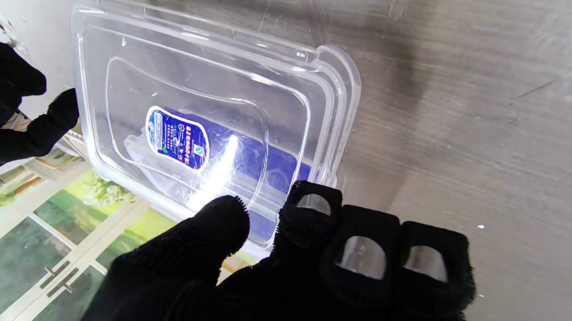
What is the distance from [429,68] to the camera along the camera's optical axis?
0.12m

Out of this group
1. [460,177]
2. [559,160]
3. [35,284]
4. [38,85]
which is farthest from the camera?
[35,284]

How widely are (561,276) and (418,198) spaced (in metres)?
0.12

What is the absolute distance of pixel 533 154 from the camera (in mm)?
123

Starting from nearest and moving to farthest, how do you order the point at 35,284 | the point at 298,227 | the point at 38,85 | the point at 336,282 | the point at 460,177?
1. the point at 336,282
2. the point at 298,227
3. the point at 460,177
4. the point at 38,85
5. the point at 35,284

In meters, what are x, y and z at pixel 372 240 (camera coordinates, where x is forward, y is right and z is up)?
(0.084, 0.032, -0.024)

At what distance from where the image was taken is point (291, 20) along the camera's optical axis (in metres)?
0.13

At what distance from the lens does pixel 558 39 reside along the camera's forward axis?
8.8cm

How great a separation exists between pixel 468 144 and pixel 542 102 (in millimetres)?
36

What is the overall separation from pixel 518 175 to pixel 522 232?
2.25 inches

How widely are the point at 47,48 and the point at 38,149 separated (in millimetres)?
247

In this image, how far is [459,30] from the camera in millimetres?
101

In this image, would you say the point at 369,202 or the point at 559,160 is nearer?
the point at 559,160

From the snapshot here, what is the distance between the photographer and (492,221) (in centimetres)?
17.0

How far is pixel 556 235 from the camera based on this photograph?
0.498 feet

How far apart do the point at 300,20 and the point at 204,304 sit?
0.14 meters

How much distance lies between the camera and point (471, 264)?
21.8 centimetres

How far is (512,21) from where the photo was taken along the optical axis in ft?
0.30

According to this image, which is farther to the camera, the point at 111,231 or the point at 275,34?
the point at 111,231

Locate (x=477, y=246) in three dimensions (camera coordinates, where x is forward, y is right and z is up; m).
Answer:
(0.196, 0.161, -0.062)

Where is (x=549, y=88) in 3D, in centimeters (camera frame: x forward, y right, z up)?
(10.0, 11.4, 3.5)

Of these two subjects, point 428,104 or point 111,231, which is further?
point 111,231
